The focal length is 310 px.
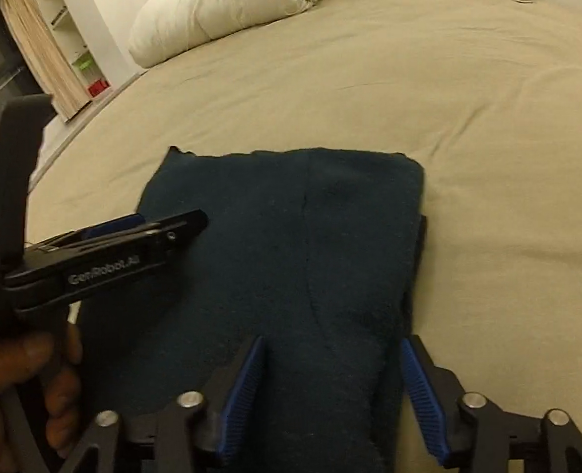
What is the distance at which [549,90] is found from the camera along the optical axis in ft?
0.72

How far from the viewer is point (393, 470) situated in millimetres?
87

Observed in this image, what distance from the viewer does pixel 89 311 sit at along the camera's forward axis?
19.7 cm

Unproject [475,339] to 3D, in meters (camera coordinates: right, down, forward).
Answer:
(0.081, 0.045, 0.111)

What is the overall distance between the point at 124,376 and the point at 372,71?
0.41 m

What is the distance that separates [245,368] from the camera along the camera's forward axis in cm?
9.5

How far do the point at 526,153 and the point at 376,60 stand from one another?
27.6 cm

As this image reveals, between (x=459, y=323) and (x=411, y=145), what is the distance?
0.15m

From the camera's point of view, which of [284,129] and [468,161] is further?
[284,129]

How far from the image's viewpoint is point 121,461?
51 millimetres

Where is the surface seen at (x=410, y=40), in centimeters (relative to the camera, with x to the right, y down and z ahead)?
(18.4, -33.3, 40.3)

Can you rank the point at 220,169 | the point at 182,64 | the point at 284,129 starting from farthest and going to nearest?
the point at 182,64
the point at 284,129
the point at 220,169

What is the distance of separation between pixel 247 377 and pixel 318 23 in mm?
867

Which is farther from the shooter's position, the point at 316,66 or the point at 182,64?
the point at 182,64

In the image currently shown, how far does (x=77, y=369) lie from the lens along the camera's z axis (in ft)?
0.55

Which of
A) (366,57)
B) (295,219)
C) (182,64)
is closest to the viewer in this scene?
(295,219)

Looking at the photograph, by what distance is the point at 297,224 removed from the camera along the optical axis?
168 mm

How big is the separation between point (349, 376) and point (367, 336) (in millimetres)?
20

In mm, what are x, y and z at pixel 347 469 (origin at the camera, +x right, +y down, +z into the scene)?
(18, 84, 85)

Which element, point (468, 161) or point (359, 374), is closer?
point (359, 374)

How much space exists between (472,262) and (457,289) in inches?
0.76

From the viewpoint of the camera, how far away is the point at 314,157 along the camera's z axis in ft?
0.65

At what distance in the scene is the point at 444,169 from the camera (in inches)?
7.43
